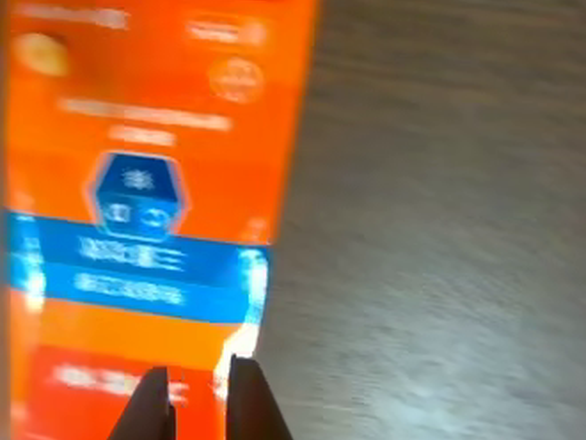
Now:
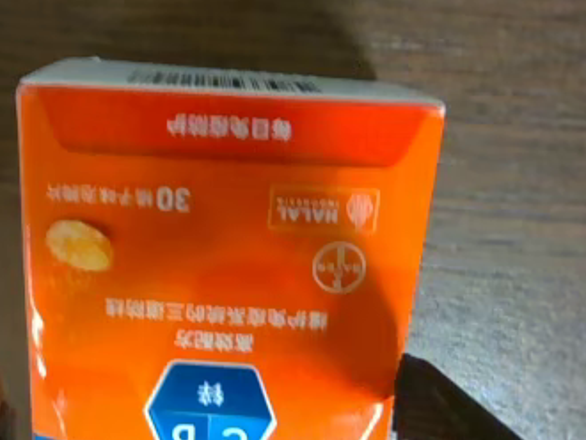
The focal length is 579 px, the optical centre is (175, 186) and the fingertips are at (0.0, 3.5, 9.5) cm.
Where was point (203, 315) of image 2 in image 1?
[135, 115]
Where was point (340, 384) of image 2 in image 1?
[237, 177]
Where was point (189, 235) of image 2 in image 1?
[126, 48]
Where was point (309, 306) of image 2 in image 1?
[216, 111]
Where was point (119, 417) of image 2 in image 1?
[70, 196]
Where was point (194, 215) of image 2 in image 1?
[130, 33]
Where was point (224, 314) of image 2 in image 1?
[150, 115]
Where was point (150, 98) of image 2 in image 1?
out of view
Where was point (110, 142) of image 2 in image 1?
out of view
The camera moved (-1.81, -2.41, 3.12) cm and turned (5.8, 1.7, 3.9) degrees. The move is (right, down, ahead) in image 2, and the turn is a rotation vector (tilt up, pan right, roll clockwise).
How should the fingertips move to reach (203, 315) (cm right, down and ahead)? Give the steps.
In image 1: (135, 115)
Lens distortion: small
With the camera's turn undone = (135, 115) rotated by (-5.8, -1.7, -3.9) degrees = (115, 177)
Shift in y = 177 - 315 = -138 px
Pixels from centre = 177 - 186 = -9 px
Depth = (focal length * move down - pixels from centre * move ahead) / shift = (579 * (-2.41) - (-9) * 3.12) / (-138) = (-1395.39 - (-28.08)) / (-138) = -1367.31 / (-138) = 9.9 cm
Right of the camera = (x - centre x) * depth / focal length = (203 - 175) * 9.9 / 579 = 0.5 cm
Down from the camera = (y - centre y) * depth / focal length = (315 - 186) * 9.9 / 579 = 2.2 cm
Offset = (right, down, depth) - fingertips = (0.5, 2.2, 9.9) - (0.0, 3.5, 9.5) = (0.5, -1.3, 0.4) cm
If I closed now, would that point be between the fingertips? maybe
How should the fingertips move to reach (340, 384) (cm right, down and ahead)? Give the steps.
In image 1: (237, 177)
Lens distortion: small
With the camera's turn undone = (237, 177) rotated by (-5.8, -1.7, -3.9) degrees = (221, 232)
Shift in y = 232 - 384 = -152 px
Pixels from centre = 232 - 186 = 46 px
Depth = (focal length * move down - pixels from centre * move ahead) / shift = (579 * (-2.41) - 46 * 3.12) / (-152) = (-1395.39 - 143.52) / (-152) = -1538.91 / (-152) = 10.1 cm
Right of the camera = (x - centre x) * depth / focal length = (340 - 175) * 10.1 / 579 = 2.9 cm
Down from the camera = (y - centre y) * depth / focal length = (384 - 186) * 10.1 / 579 = 3.5 cm
Offset = (right, down, depth) - fingertips = (2.9, 3.5, 10.1) - (0.0, 3.5, 9.5) = (2.9, 0.0, 0.6) cm
If I closed now, would that point be between the fingertips? maybe
